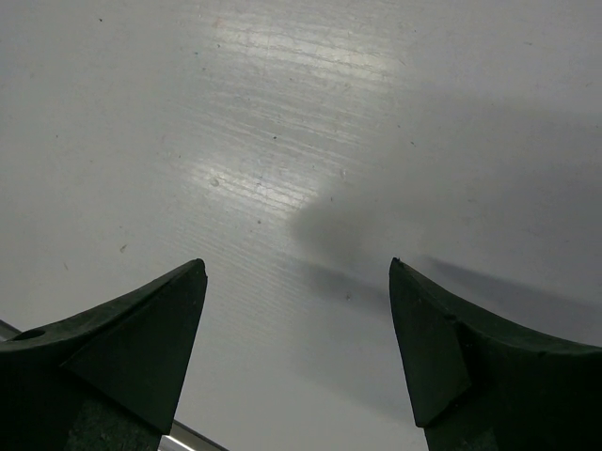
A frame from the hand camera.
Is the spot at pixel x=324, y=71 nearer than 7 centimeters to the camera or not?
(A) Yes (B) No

B

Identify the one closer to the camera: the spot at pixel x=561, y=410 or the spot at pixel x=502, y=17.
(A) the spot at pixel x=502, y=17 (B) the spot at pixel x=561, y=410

B

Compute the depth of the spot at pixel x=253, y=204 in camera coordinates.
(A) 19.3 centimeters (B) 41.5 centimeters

A

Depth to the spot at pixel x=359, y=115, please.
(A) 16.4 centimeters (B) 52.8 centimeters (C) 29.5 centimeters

A

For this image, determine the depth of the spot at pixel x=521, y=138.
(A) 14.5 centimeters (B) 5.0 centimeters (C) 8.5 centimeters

A

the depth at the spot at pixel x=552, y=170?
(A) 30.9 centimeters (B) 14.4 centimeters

B

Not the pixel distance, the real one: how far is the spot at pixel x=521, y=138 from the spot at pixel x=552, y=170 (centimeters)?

1.7 centimeters

